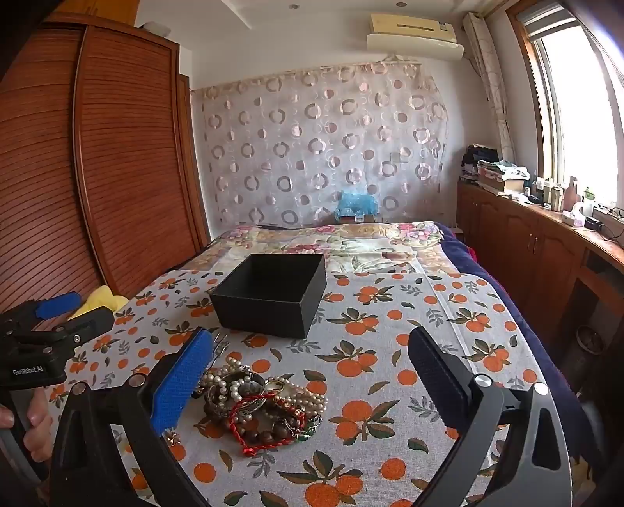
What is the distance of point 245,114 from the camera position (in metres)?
1.87

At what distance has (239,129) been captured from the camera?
1938 millimetres

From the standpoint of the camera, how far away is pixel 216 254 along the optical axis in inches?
49.03

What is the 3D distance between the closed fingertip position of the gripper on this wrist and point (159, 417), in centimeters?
9.2

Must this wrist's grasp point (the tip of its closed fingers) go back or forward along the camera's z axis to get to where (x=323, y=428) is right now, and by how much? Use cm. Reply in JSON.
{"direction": "forward", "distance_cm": 4.8}

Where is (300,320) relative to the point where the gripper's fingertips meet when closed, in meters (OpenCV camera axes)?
(-0.012, 0.029, 0.142)

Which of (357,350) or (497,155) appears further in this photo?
(497,155)

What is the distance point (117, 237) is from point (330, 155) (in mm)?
1771

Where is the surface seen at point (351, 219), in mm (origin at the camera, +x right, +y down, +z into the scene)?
(344, -363, 1970)

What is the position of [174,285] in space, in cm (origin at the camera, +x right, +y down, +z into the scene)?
(-28.8, 4.7, 45.1)

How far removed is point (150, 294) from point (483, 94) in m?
2.77

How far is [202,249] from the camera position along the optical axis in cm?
141.7

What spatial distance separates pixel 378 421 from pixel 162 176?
4.509 ft

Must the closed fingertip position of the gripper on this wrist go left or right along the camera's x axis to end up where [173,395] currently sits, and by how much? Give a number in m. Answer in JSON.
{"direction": "left", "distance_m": 0.049}

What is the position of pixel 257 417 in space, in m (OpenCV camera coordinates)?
(-0.050, 0.147, 0.192)

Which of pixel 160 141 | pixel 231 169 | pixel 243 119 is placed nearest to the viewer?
pixel 160 141

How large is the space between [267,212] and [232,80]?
143.2 cm

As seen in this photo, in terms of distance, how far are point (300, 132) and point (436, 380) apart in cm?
219.0

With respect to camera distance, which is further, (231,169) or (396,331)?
(231,169)

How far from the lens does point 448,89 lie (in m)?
1.49

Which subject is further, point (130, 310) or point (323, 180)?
point (323, 180)

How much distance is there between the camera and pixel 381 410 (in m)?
0.19

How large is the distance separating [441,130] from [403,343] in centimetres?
217.6

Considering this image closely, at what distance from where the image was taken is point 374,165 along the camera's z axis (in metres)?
1.96

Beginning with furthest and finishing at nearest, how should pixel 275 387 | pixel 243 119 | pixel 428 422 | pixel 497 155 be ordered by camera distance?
pixel 243 119
pixel 497 155
pixel 275 387
pixel 428 422

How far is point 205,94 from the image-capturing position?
179.0 centimetres

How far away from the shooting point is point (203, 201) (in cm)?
227.9
